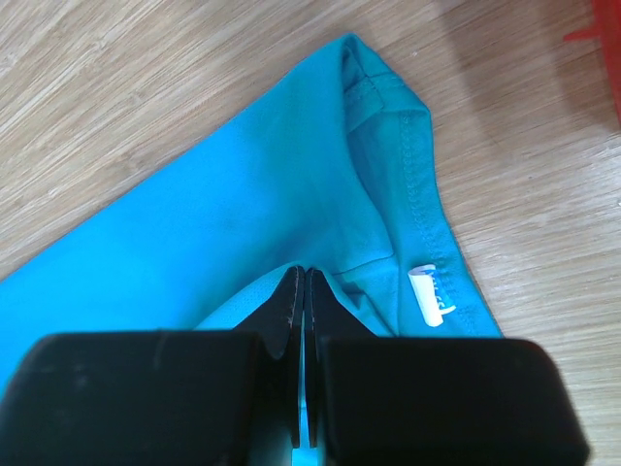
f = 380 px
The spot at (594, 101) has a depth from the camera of 13 cm.
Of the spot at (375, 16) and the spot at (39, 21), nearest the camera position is the spot at (375, 16).
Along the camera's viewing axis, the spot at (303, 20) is 15 cm out.
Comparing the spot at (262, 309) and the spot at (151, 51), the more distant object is the spot at (151, 51).
